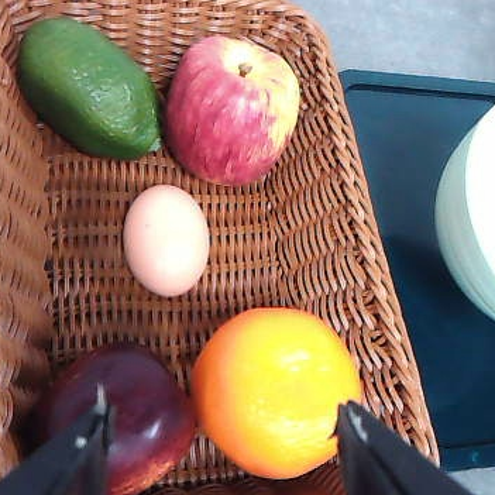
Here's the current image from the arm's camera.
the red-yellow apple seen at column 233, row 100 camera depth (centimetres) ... 31.8
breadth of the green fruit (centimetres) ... 5.4
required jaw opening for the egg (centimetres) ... 4.2
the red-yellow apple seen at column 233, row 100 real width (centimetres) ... 6.6
